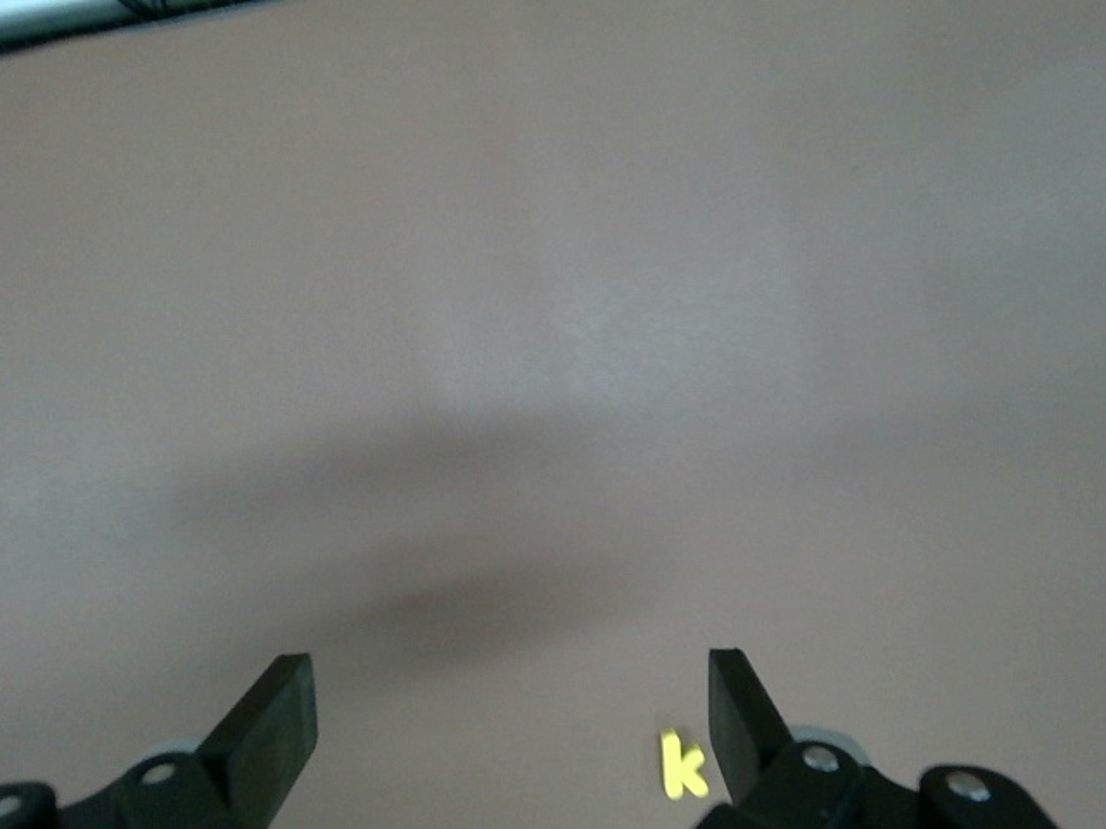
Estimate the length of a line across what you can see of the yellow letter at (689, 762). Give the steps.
True size ~ 2.1 cm
Opposite edges: (663, 765), (704, 761)
Apparent size = sqrt((704 - 663)**2 + (765 - 761)**2) = 41 px
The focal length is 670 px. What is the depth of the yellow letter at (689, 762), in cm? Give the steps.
Distance from the camera = focal length * true size / apparent size = 670 * 2.1 / 41 = 34.3 cm
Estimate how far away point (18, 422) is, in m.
0.32
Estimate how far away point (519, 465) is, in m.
0.33
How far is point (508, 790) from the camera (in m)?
0.34
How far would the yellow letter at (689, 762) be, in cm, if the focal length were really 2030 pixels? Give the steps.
Distance from the camera = focal length * true size / apparent size = 2030 * 2.1 / 41 = 104.0 cm
